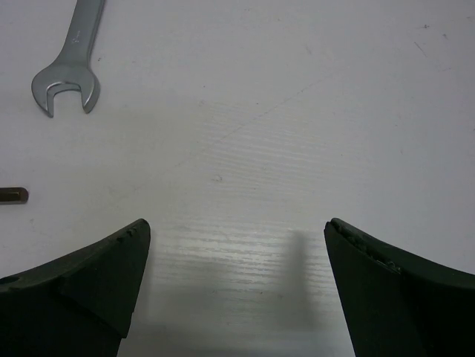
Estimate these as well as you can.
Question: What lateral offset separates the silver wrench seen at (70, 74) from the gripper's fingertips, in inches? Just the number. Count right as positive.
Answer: -4.2

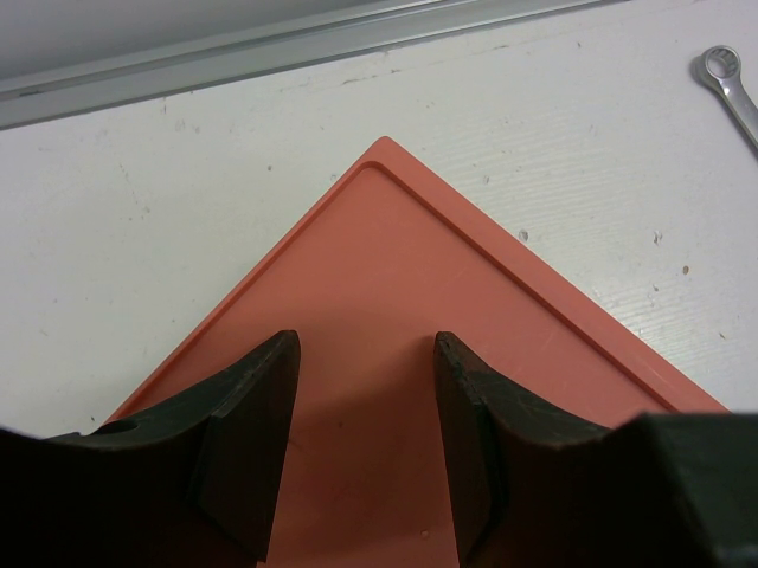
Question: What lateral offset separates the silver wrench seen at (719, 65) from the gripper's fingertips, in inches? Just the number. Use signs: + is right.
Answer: 9.9

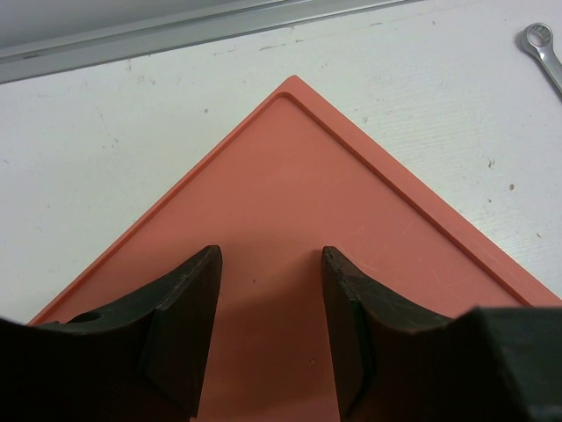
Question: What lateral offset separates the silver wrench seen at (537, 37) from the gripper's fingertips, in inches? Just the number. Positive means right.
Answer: 9.5

